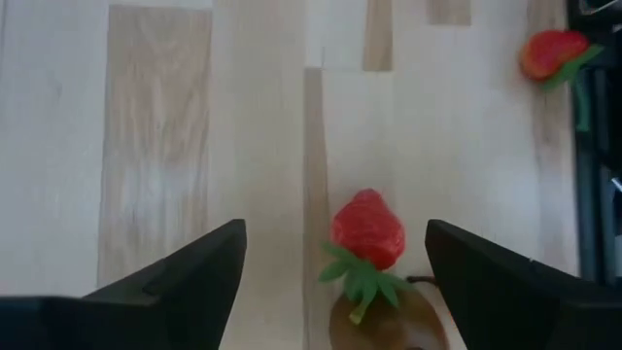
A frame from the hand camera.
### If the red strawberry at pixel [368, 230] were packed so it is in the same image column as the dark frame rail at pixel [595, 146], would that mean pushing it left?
No.

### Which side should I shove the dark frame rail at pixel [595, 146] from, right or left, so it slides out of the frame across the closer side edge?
Left.

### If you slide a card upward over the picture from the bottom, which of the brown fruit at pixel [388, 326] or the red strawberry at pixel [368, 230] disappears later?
The red strawberry.

